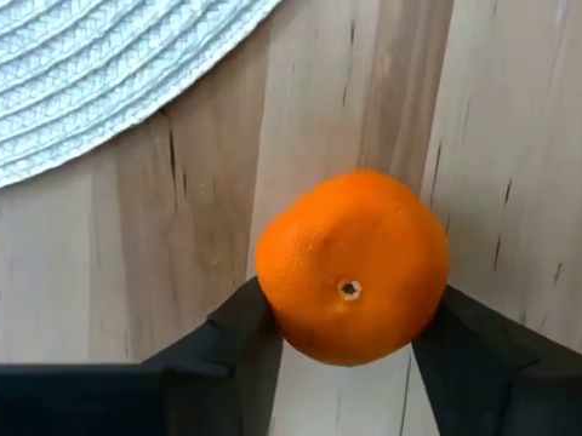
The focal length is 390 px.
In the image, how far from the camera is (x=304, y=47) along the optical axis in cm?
9.7

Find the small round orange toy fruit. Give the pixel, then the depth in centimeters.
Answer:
[351, 267], 7.9 centimeters

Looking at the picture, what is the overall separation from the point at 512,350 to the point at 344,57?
0.074 meters

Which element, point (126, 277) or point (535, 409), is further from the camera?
point (126, 277)

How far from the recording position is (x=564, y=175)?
0.097 m

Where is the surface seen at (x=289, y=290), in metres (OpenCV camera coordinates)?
(0.000, 0.015, 0.081)

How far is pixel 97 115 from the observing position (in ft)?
0.339

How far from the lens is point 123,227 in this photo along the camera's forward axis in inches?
4.29

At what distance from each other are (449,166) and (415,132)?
0.041 feet

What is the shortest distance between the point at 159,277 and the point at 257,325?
0.047 meters

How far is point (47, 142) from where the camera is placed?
0.105 meters

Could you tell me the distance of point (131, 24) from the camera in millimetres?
99

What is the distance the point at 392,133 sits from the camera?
0.099 metres

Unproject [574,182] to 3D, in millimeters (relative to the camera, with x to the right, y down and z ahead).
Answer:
(74, -9, 97)

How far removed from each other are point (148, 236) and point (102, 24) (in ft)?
0.177

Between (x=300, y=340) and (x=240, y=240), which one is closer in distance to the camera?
(x=300, y=340)

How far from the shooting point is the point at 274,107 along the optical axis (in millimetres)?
100
